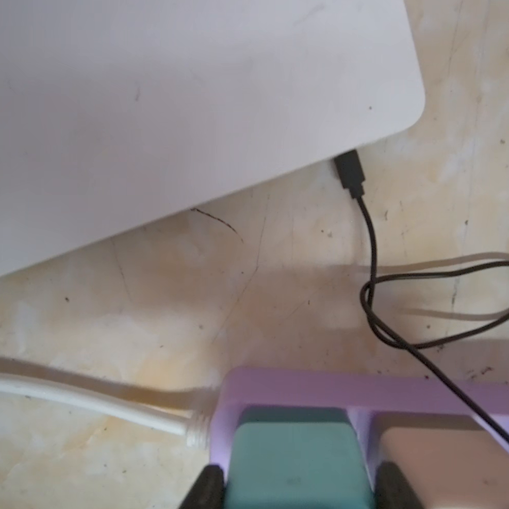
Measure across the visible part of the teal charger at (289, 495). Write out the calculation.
True size ~ 3.7 cm
Edge pixels: (224, 495), (373, 497)
Size in pixels = sqrt((373 - 224)**2 + (497 - 495)**2) = 149 px
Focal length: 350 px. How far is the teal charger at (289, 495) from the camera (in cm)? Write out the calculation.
Distance from the camera = focal length * true size / size in pixels = 350 * 3.7 / 149 = 8.7 cm
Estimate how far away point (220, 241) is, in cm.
14.7
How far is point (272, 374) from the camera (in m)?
0.15
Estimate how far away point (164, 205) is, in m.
0.13
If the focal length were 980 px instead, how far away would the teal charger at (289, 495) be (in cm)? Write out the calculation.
Distance from the camera = focal length * true size / size in pixels = 980 * 3.7 / 149 = 24.3 cm
